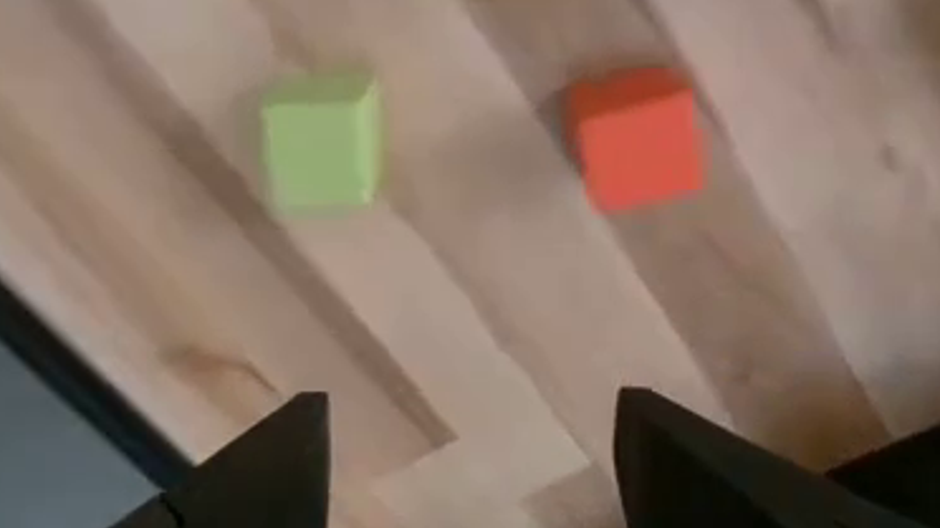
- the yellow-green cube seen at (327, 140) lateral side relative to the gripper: Left.
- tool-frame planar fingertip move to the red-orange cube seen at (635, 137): Right: 50 millimetres and up: 16 millimetres.
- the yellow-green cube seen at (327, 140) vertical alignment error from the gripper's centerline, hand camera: Up: 14 millimetres.
